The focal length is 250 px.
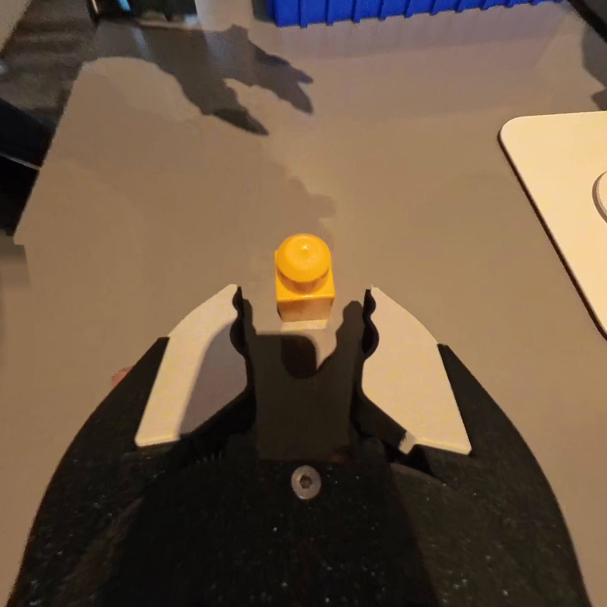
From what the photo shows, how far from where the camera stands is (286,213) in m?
0.203

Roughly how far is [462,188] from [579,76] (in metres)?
0.213

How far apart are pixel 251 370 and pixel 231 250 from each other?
0.091 m

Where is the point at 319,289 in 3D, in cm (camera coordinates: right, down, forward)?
(0.8, -0.7, 13.5)

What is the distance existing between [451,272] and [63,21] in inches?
122.18

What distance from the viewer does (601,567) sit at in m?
0.121

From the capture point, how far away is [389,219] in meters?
0.200

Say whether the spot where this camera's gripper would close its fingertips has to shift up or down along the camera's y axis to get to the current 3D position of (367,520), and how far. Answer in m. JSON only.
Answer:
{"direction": "down", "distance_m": 0.047}

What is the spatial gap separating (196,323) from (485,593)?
0.096 metres

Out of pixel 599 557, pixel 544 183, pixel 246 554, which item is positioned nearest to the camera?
pixel 246 554

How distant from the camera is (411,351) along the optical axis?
88 mm

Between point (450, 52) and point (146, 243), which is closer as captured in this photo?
point (146, 243)

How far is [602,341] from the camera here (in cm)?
16.1

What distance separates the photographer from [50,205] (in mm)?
209

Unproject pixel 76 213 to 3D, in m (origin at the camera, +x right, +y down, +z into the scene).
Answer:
(-0.184, -0.073, 0.206)

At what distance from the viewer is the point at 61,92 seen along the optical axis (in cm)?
148.6

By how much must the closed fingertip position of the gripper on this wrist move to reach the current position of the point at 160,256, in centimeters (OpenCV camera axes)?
(-10.7, -2.7, 4.6)

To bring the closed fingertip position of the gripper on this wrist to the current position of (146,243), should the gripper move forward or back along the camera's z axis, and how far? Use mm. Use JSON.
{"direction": "forward", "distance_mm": 50}

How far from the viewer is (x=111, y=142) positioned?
236 millimetres

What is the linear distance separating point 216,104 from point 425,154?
0.681ft

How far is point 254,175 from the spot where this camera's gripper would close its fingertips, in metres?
0.133

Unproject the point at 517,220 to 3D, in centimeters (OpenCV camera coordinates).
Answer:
(16.6, -6.4, 19.7)

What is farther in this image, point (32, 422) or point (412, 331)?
point (32, 422)

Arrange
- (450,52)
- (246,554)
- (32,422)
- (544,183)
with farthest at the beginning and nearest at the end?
(450,52) → (544,183) → (32,422) → (246,554)

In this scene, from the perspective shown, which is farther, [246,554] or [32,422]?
[32,422]

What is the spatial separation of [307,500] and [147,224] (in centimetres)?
22.1

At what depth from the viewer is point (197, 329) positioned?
9.3 cm
